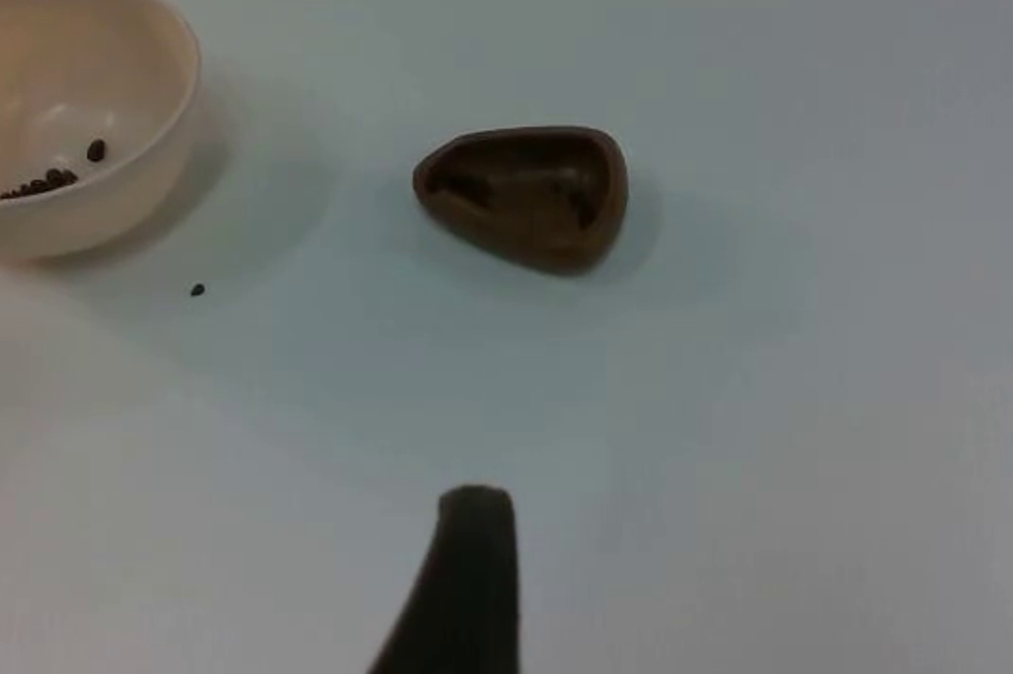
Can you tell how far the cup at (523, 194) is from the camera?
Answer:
Approx. 523 mm
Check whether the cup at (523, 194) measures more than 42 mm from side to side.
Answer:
Yes
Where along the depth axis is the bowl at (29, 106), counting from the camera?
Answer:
Approx. 559 mm
